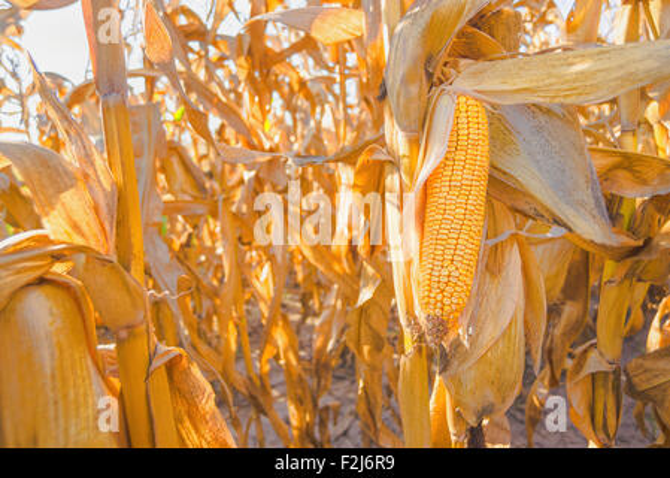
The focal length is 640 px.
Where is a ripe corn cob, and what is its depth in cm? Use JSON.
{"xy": [452, 221], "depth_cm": 46.9}
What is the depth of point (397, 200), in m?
0.51
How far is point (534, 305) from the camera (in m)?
0.60
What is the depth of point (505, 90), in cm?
48.6
